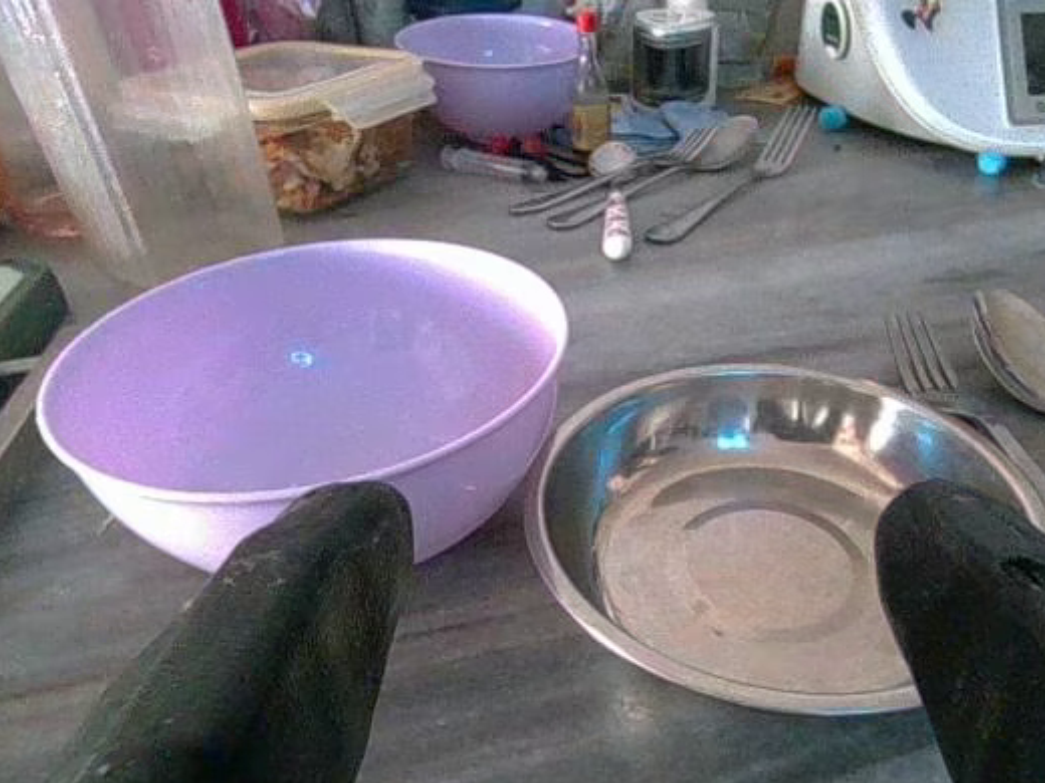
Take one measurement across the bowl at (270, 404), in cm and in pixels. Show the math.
True size ≈ 12.8 cm
Endpoints: (36, 416), (554, 391)
Size in the image = √((554 − 36)² + (416 − 391)²) = 519 px
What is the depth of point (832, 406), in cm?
26.1
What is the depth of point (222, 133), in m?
0.35
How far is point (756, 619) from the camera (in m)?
0.22
